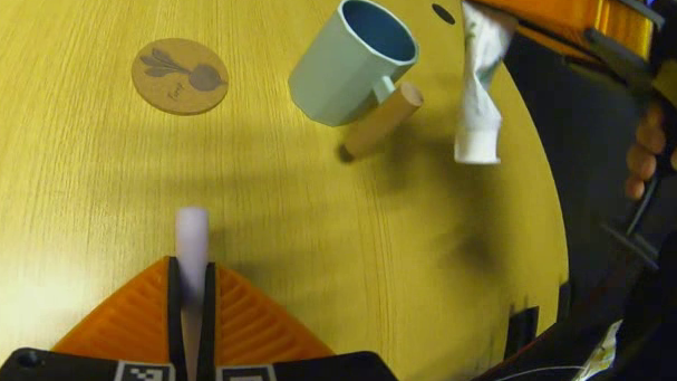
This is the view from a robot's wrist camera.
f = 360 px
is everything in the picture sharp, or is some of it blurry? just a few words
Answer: some parts are blurry
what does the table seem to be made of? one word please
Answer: wood
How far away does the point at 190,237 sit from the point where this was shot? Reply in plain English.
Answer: That's 132 mm.
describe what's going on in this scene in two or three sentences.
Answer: an orange gripper in the foreground is holding a pale, stick-like object over a light wooden table. a mug, a round coaster with a turnip picture and a short brown cylinder are also in view. at the upper right, a second orange gripper, with someone's hand near it, is holding a white sock-like piece of fabric.
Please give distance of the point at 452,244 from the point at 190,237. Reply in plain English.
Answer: I'd say 258 mm.
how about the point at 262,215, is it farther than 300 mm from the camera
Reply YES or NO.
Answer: NO
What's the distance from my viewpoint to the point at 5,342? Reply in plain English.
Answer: I'd say 111 mm.
